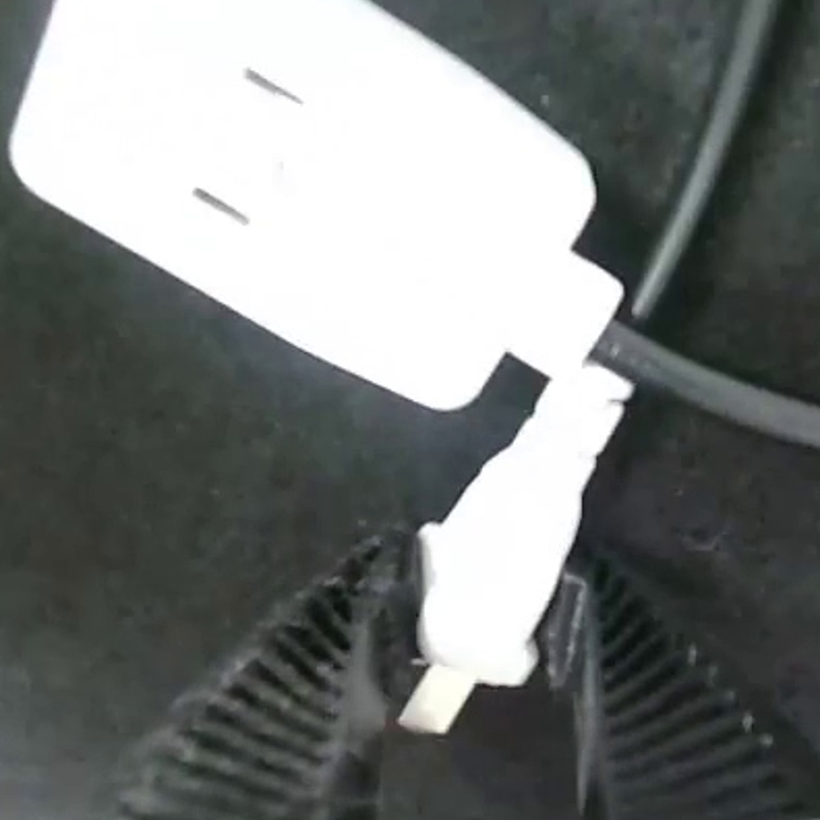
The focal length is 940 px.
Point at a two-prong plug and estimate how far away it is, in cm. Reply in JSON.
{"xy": [510, 537], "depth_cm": 11.1}
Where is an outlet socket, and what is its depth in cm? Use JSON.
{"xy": [303, 191], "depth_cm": 8.8}
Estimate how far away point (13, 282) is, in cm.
11.2
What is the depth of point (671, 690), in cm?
9.9
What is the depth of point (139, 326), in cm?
11.3
